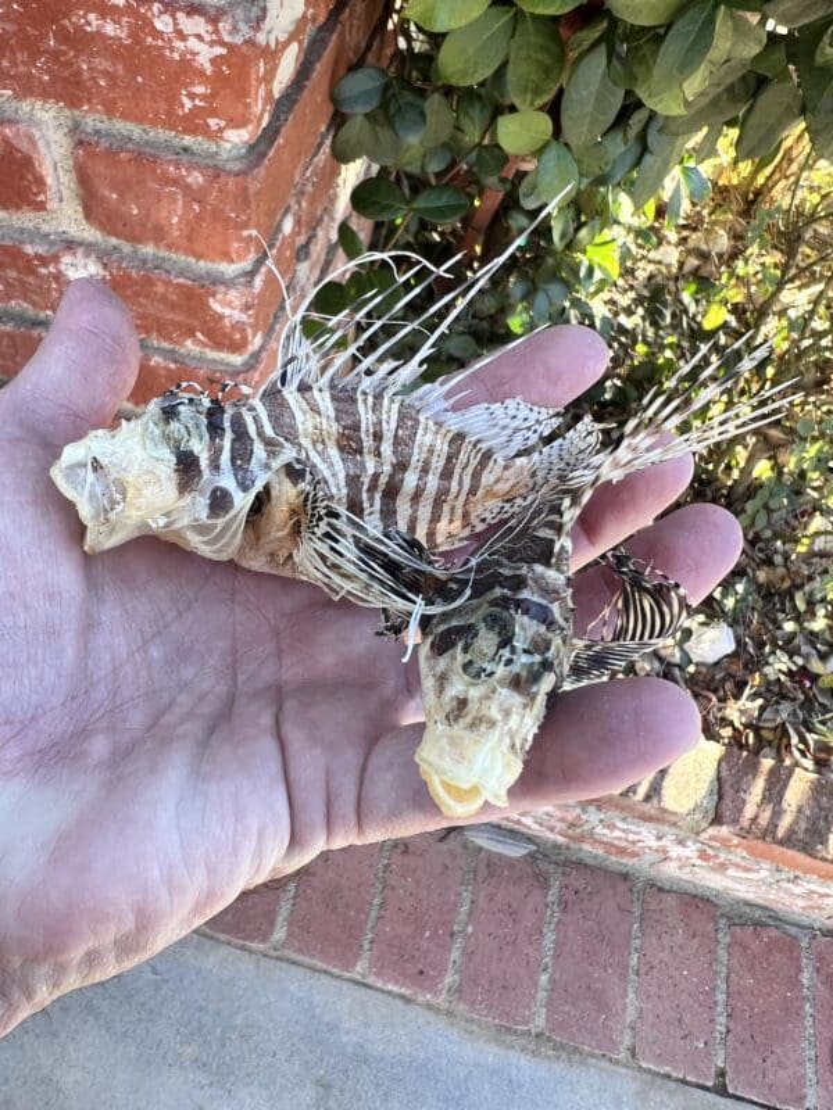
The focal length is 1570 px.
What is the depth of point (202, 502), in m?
0.928
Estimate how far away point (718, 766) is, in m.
1.290
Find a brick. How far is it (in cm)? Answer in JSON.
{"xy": [678, 985], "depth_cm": 128.4}
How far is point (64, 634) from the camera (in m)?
0.933
